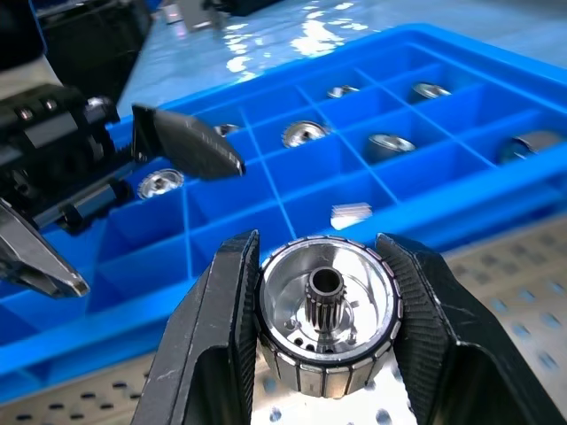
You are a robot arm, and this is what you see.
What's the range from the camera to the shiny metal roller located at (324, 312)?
About 2.9 in
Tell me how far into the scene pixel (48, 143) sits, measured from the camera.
About 5.5 in
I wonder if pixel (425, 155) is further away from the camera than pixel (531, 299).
Yes
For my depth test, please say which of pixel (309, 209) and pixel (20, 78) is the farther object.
Pixel (309, 209)
